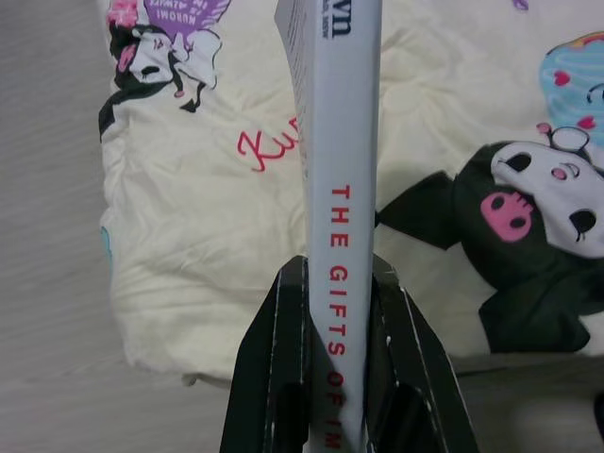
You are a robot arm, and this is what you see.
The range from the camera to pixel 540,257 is 0.296 m.
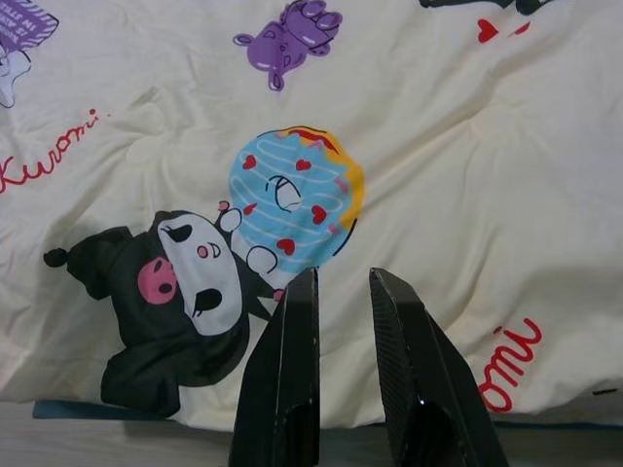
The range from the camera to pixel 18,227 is 0.378 m.
